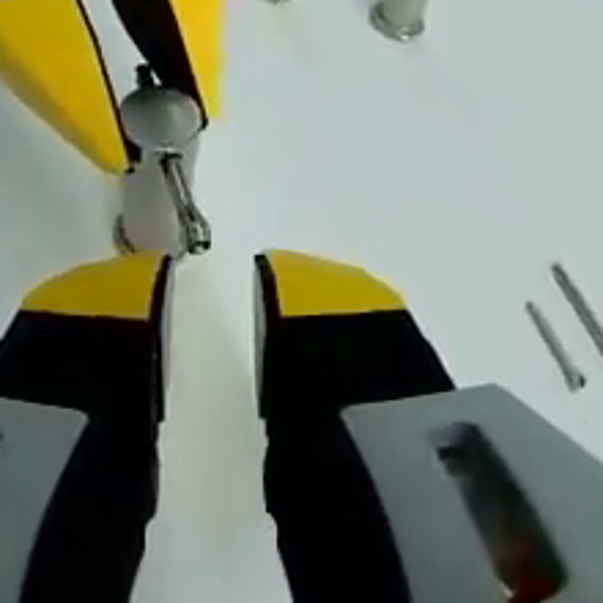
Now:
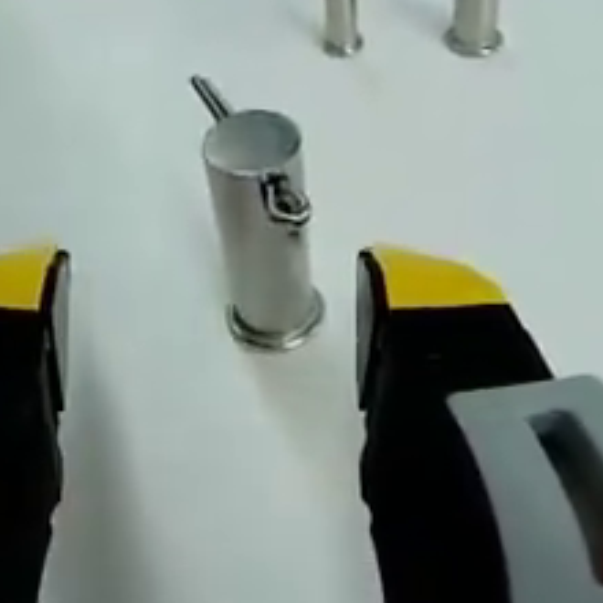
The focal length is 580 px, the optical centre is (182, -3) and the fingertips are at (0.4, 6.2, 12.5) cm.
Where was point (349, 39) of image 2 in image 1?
out of view
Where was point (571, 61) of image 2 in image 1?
[476, 71]
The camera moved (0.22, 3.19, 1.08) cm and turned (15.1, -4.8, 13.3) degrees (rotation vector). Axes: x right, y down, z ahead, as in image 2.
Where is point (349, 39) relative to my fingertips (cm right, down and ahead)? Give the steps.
Same point in image 1: out of view, so can't triangulate
Depth by eye ≈ 24.0 cm
Right of the camera ≈ 7.1 cm
Down from the camera ≈ 1.8 cm
Offset = (right, down, depth) - fingertips = (7.1, 1.8, 24.0) - (0.4, 6.2, 12.5) = (6.7, -4.4, 11.5) cm
Between the fingers? no
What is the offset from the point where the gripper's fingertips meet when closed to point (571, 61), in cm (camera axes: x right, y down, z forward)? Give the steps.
Same point in image 1: (476, 71)
Lens distortion: too large to triangulate
Depth by eye ≈ 20.2 cm
Right of the camera ≈ 16.2 cm
Down from the camera ≈ 2.7 cm
Offset = (right, down, depth) - fingertips = (16.2, 2.7, 20.2) - (0.4, 6.2, 12.5) = (15.8, -3.5, 7.7) cm
Between the fingers? no
